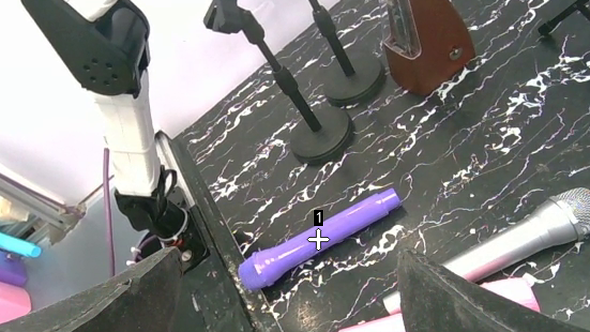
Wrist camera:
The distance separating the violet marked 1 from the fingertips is 399 mm.
